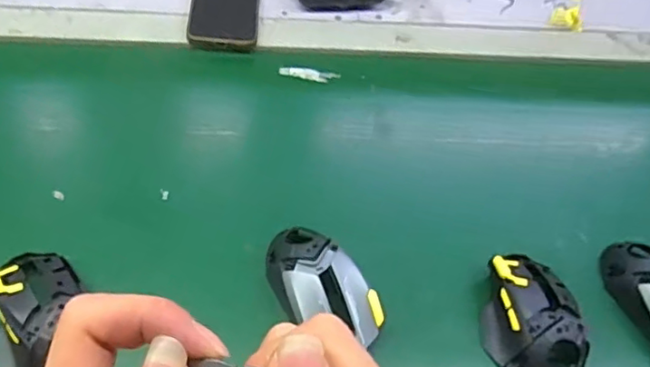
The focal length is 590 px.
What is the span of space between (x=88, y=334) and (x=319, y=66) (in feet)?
1.719

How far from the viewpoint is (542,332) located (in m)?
0.464

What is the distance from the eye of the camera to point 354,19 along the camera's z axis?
70.4 cm

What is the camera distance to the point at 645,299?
515mm

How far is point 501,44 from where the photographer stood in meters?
0.716

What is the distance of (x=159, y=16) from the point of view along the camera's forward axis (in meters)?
0.655

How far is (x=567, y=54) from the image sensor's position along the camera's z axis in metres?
0.734

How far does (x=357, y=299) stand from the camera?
1.483 ft

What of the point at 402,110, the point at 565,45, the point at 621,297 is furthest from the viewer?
the point at 565,45

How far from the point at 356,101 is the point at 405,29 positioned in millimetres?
119

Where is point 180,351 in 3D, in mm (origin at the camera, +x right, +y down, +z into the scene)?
(-42, 49, 164)

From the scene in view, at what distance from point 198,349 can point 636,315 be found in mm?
459

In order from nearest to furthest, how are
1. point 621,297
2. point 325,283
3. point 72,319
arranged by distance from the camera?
point 72,319
point 325,283
point 621,297

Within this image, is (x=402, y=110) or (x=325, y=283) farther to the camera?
(x=402, y=110)

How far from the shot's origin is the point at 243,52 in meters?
0.648

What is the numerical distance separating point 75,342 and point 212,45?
52.1 cm

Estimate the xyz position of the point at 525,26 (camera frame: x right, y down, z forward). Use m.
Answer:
(0.224, -0.178, 0.742)

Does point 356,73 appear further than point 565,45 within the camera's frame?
No

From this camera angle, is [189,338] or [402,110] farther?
[402,110]

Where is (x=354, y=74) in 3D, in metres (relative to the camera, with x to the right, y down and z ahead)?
(0.028, -0.117, 0.660)

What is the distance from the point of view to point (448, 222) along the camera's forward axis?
56.1cm

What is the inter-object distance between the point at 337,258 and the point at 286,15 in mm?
338

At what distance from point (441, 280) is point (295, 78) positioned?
0.263 metres
